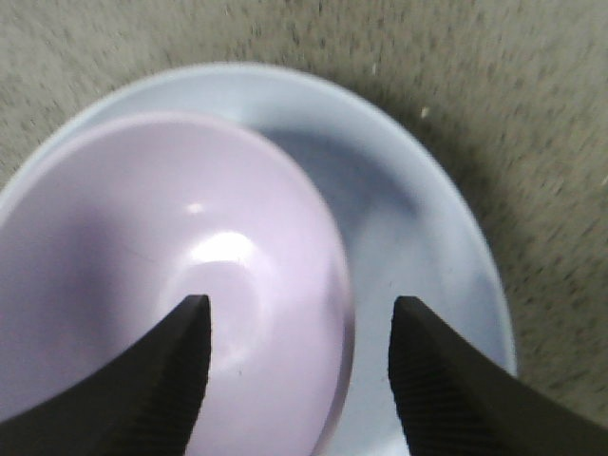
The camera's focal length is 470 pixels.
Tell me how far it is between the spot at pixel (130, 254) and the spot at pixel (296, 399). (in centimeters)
8.6
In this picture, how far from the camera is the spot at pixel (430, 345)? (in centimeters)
9.2
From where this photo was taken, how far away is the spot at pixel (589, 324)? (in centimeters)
16.2
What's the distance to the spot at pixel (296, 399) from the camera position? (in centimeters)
15.3
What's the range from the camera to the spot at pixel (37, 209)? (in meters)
0.155
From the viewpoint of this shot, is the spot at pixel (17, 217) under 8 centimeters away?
no
